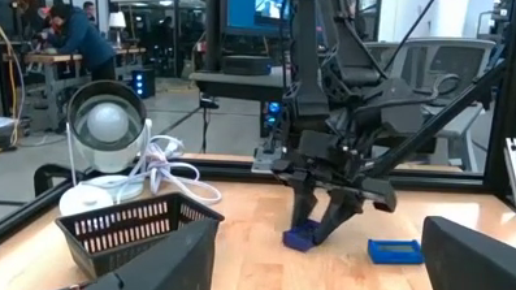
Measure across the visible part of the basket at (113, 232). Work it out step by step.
Physical size ≈ 15.8 cm
Edge pixels: (70, 251), (188, 198)
Apparent size = sqrt((188 - 70)^2 + (251 - 198)^2) = 129 px
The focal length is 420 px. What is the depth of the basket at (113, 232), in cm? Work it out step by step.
Distance from the camera = focal length * physical size / apparent size = 420 * 15.8 / 129 = 51.4 cm
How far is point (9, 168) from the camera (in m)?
3.349
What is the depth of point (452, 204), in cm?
70.5
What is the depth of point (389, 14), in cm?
467.2
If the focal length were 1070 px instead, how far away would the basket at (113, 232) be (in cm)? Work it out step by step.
Distance from the camera = focal length * physical size / apparent size = 1070 * 15.8 / 129 = 131.1 cm
